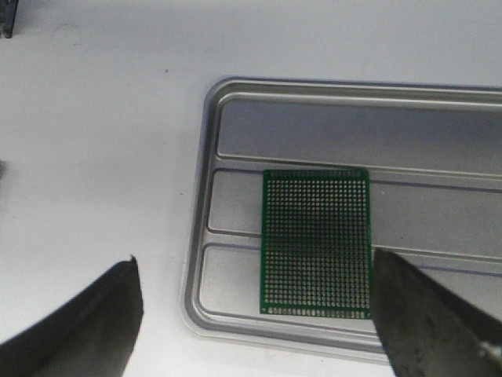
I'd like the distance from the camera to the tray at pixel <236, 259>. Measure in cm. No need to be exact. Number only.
22
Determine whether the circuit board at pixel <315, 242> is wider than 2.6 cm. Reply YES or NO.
YES
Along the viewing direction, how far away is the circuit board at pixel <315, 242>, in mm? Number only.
217
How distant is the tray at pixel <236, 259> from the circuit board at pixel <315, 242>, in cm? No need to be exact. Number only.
5
